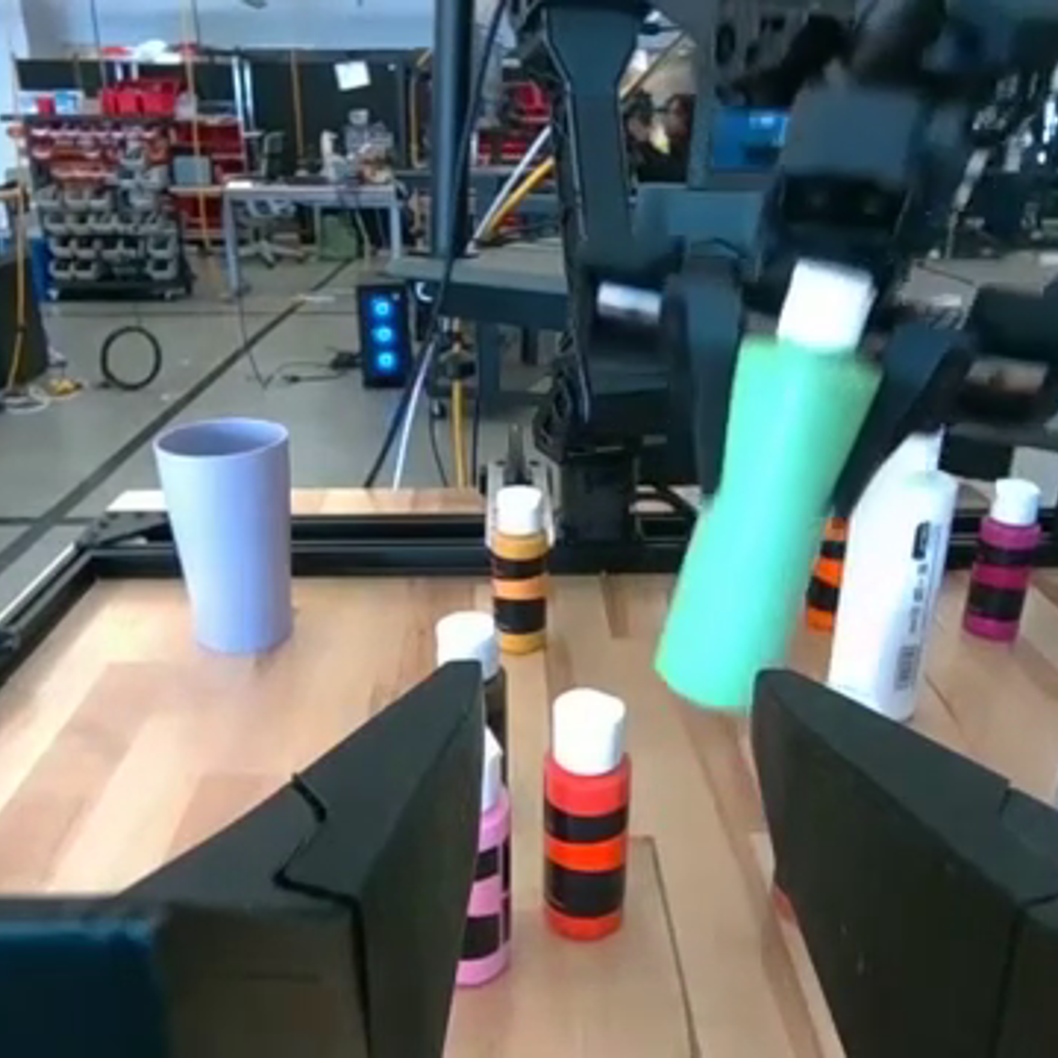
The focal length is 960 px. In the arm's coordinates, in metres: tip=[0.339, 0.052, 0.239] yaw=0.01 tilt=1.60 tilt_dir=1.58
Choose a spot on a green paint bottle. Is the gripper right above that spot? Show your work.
Green paint bottle: pixel (771, 506)
Spot straight below the gripper: below the image
Offset right in the image ≈ 0.068 m
Offset up in the image ≈ 0.218 m
Image right, in the arm's axes = (cos(yaw), sin(yaw)) = (cos(0.01), sin(0.01)) = (1.000, 0.010)
Image up, in the arm's axes = (-sin(yaw), cos(yaw)) = (-0.010, 1.000)
Move = offset right × image right + offset up × image up = 0.068 × (1.000, 0.010) + 0.218 × (-0.010, 1.000) = (0.066, 0.219) m
New position = tip + move = (0.339, 0.052) + (0.066, 0.219) = (0.405, 0.271) m
Distance to move = √(0.066² + 0.219²) = 0.229 m
Lined up (within 0.02 m)? 0.229 ≥ 0.02, so no
